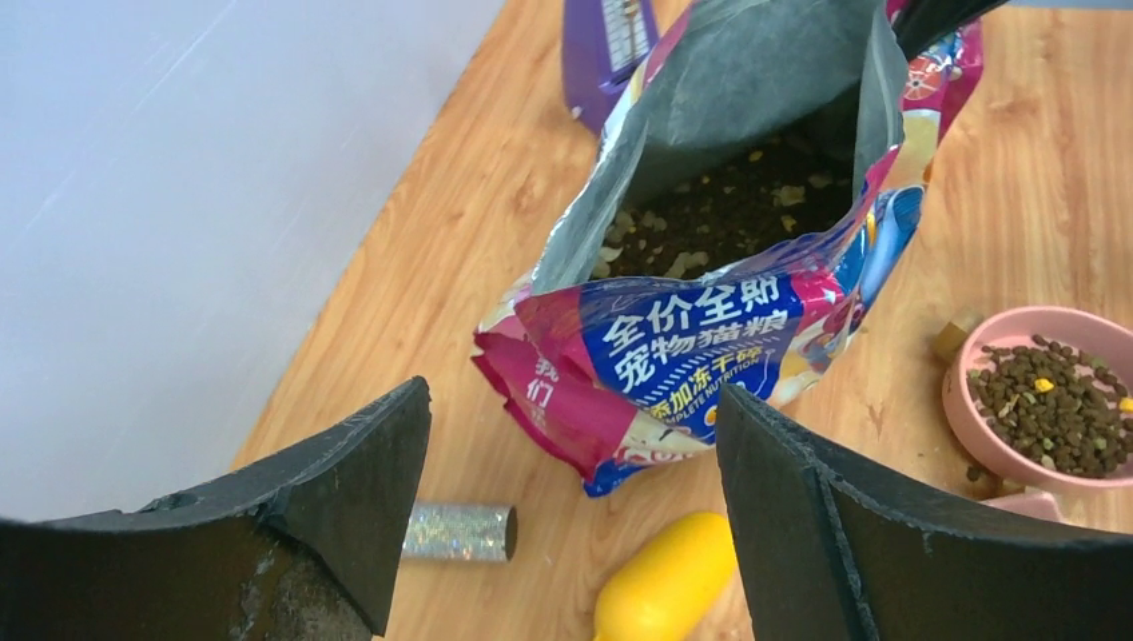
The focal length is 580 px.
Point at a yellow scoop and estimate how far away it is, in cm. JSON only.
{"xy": [659, 594], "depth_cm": 36.7}
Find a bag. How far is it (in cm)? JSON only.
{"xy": [607, 357], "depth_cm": 23.5}
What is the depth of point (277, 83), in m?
0.466
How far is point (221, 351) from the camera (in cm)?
46.9
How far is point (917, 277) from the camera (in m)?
0.483
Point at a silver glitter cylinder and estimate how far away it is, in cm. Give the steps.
Position in the image: (458, 533)
Edge pixels: (459, 559), (460, 504)
Size in the image = sqrt((460 - 459)^2 + (559 - 504)^2) = 55 px
Real size ≈ 3.7 cm
Depth = focal length * real size / size in the image = 580 * 3.7 / 55 = 39.0 cm
